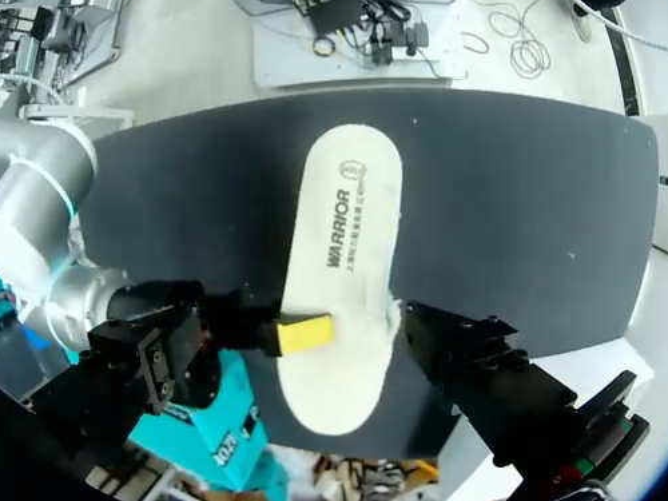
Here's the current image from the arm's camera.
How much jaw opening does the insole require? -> About 6.9 centimetres
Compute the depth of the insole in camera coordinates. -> About 18.5 centimetres
